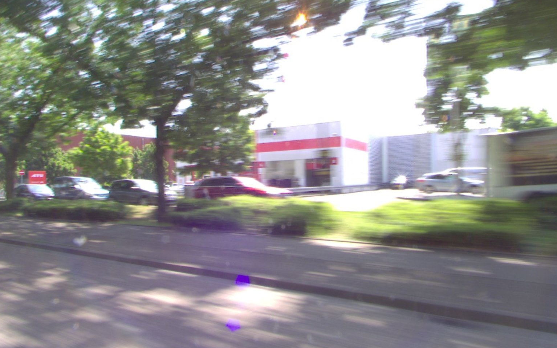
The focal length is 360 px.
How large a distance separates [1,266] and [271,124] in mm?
7022

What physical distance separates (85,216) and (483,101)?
68.2 ft

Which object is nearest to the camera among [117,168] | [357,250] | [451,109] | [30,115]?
[357,250]

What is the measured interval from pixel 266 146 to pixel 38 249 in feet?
107

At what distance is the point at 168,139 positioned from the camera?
12.7 metres

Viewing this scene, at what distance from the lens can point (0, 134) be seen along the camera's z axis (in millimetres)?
17181

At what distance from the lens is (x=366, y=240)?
7.93 m

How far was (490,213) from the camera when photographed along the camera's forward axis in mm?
8592

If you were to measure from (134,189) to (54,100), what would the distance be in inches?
228

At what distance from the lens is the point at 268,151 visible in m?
40.4

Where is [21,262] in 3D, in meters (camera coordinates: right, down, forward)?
(-5.26, 1.75, 6.95)

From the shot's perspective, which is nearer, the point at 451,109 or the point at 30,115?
the point at 30,115

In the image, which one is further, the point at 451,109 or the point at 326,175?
the point at 451,109

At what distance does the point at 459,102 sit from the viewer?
68.7ft

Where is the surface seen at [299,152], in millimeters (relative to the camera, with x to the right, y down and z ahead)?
(2235, -2213, 38476)

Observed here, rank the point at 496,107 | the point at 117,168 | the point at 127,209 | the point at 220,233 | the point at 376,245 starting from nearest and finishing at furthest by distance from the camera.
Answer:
the point at 376,245 → the point at 220,233 → the point at 127,209 → the point at 496,107 → the point at 117,168

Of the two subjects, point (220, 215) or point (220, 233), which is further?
point (220, 215)

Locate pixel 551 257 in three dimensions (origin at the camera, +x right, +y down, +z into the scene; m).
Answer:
(4.62, 1.38, 6.27)

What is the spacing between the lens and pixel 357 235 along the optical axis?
8.17 m

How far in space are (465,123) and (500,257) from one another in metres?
18.1

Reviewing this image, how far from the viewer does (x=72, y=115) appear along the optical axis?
1942 centimetres

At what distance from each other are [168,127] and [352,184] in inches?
1131

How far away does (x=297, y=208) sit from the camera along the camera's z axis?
10.0m
